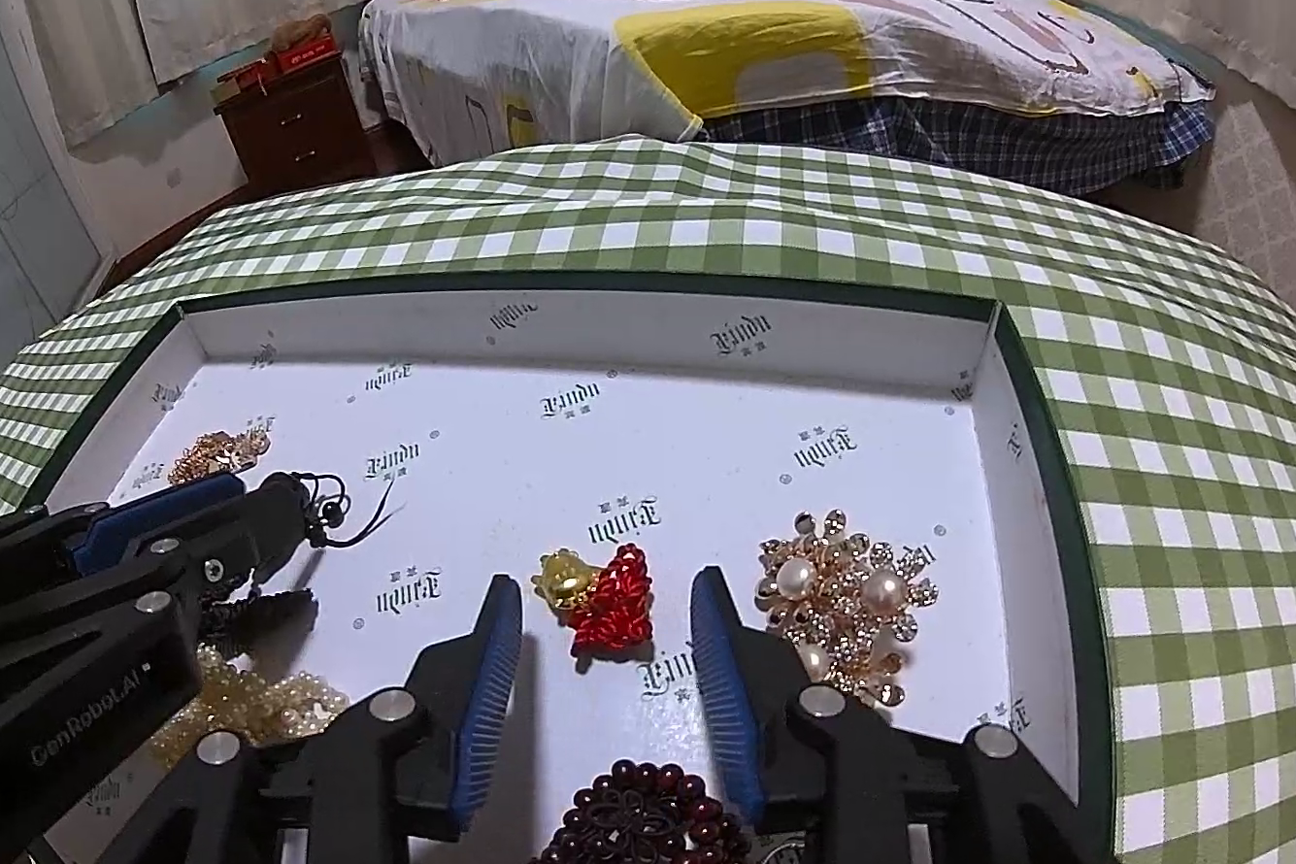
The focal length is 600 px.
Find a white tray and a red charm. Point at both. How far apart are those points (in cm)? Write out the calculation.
White tray: pixel (532, 421), depth ≈ 18.2 cm
Red charm: pixel (613, 614), depth ≈ 12.7 cm
Gap in the image plane ≈ 5.0 cm
Depth gap = 18.2 − 12.7 = 5.5 cm
Distance = √(gap in the image plane² + depth gap²) = √(5.0² + 5.5²) = 7.4 cm
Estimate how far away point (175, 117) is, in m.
1.59
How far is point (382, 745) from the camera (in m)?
0.07
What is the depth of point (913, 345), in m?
0.15
